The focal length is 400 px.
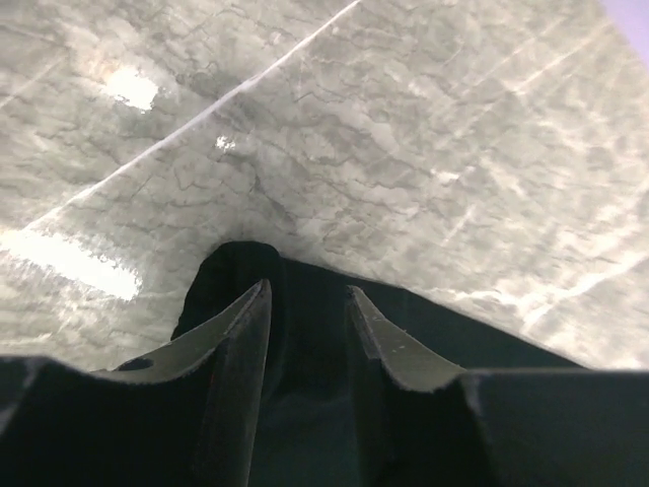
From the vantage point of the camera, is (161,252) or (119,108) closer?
(119,108)

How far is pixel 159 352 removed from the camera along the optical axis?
8.3 cm

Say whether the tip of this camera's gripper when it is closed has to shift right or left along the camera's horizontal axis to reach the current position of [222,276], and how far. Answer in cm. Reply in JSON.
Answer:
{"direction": "left", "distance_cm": 4.0}

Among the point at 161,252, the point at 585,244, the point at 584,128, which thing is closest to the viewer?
the point at 161,252

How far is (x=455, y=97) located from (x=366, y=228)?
0.079m

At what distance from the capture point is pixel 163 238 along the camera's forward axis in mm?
174

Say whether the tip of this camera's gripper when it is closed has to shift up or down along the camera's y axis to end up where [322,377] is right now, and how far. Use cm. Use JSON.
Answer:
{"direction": "down", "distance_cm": 5.5}

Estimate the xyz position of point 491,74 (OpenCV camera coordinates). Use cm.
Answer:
(8.6, -8.7, 20.1)

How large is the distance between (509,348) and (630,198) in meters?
0.126

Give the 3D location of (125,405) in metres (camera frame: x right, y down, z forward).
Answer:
(-0.023, 0.019, 0.047)

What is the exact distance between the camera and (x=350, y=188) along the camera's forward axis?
0.638 feet

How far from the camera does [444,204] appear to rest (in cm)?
21.4

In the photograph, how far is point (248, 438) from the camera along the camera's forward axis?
11.0 centimetres

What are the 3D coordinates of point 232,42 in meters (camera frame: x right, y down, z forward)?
(-0.037, -0.083, 0.161)

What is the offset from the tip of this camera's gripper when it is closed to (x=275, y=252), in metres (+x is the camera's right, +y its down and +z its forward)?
(-0.017, -0.015, 0.041)

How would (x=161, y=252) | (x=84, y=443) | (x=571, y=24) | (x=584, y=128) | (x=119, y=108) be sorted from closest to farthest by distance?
(x=84, y=443)
(x=119, y=108)
(x=161, y=252)
(x=571, y=24)
(x=584, y=128)

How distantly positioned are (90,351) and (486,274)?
0.214 m

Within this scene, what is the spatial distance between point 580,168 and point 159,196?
236 millimetres

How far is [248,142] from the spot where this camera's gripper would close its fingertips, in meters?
0.073

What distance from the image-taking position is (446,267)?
22.7cm

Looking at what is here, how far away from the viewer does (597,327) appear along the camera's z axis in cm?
28.4

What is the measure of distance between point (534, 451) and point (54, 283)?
0.188 metres

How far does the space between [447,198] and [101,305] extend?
0.582 ft

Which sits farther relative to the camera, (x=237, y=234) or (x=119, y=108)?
(x=237, y=234)

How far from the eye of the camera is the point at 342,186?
0.634 feet

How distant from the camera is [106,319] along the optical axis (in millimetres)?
176
